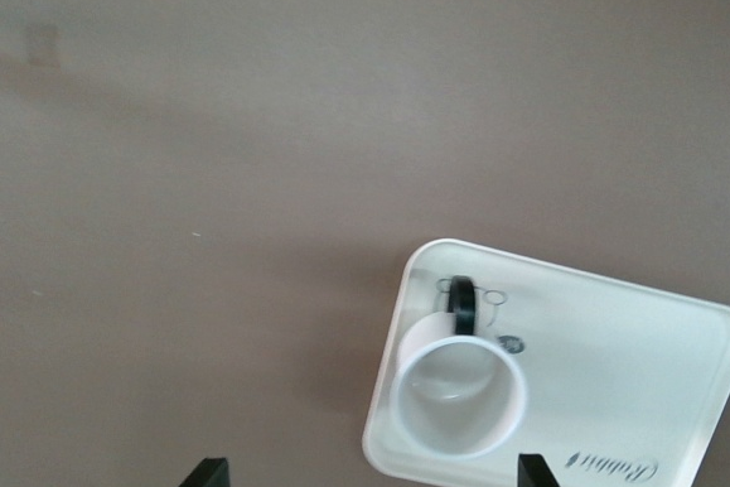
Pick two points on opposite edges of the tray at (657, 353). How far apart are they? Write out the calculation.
Actual size ≈ 31.3 cm
Edge pixels: (385, 348), (713, 429)
Apparent size = √((713 - 385)² + (429 - 348)²) = 338 px
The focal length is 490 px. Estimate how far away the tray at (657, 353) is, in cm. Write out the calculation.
Depth = focal length × actual size / apparent size = 490 × 31.3 / 338 = 45.4 cm
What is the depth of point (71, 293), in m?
0.405
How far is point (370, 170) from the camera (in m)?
0.391
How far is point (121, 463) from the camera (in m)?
0.438
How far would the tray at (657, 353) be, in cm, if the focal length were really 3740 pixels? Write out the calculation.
Depth = focal length × actual size / apparent size = 3740 × 31.3 / 338 = 346.3 cm
